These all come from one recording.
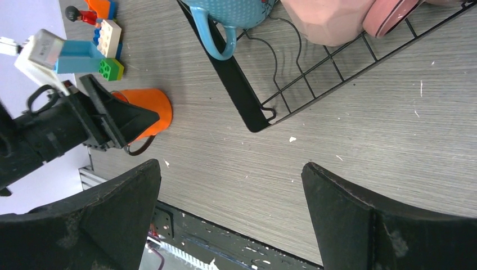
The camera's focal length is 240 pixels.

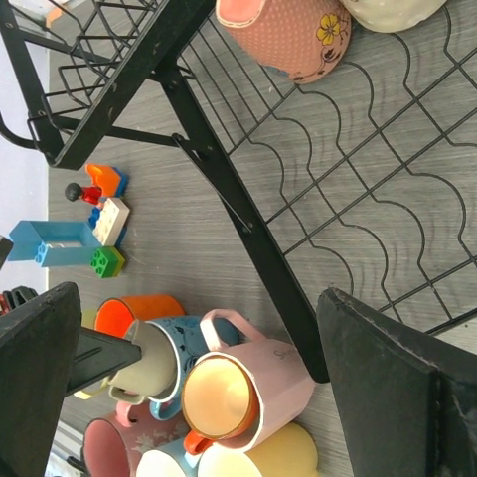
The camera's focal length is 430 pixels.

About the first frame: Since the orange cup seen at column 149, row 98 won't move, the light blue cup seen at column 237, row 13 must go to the left in the image to meet it.
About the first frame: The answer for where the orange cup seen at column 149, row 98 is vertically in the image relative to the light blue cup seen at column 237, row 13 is down.
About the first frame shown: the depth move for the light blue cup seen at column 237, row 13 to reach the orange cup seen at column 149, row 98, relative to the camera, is farther
